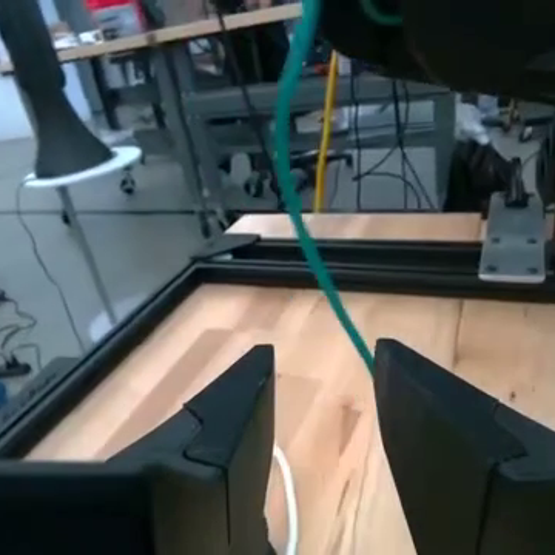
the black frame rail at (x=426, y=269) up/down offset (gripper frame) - 3.3 in down
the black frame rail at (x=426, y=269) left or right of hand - right
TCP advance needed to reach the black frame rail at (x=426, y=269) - 12.8 in
